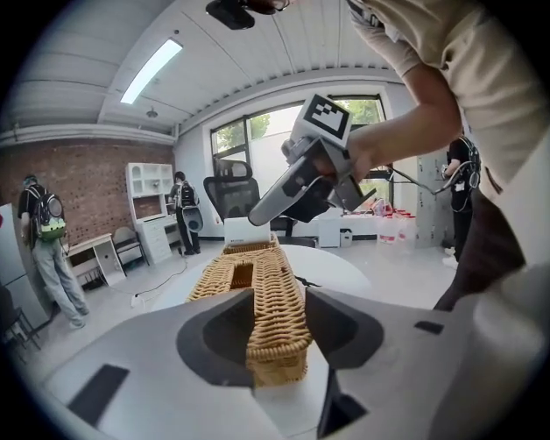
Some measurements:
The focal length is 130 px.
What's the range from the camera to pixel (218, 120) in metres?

About 2.3 meters.

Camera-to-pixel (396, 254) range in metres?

About 1.3 meters.

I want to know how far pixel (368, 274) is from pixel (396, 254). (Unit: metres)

About 0.7 meters.

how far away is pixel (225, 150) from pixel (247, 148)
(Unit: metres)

About 0.6 meters.

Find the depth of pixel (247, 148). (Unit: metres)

About 2.5 meters.

